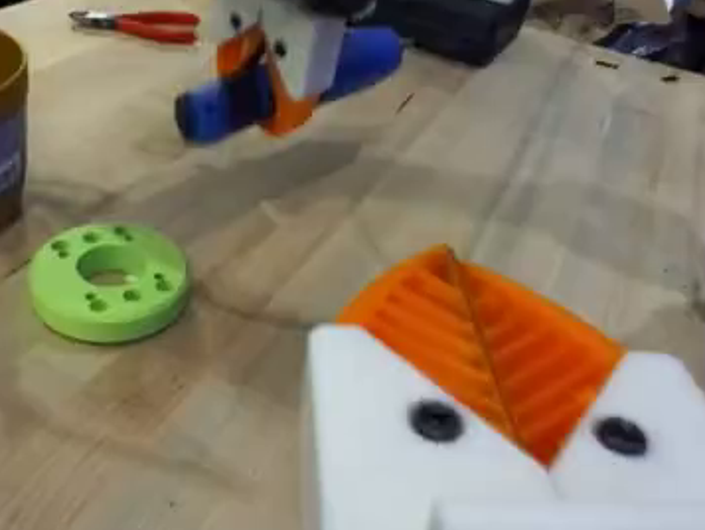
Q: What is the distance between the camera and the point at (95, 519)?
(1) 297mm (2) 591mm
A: 1
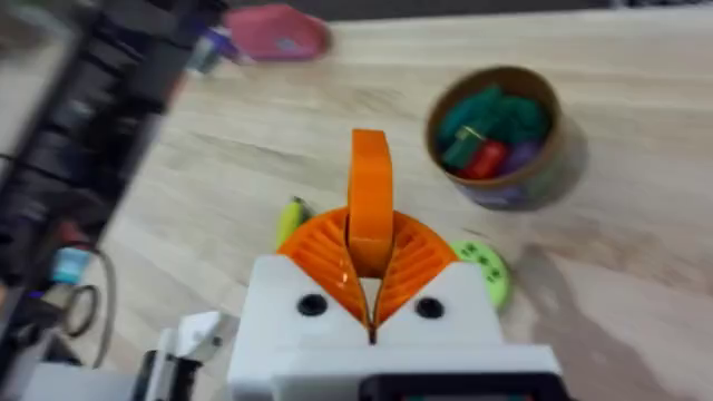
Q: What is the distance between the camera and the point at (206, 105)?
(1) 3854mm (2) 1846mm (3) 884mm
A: 3
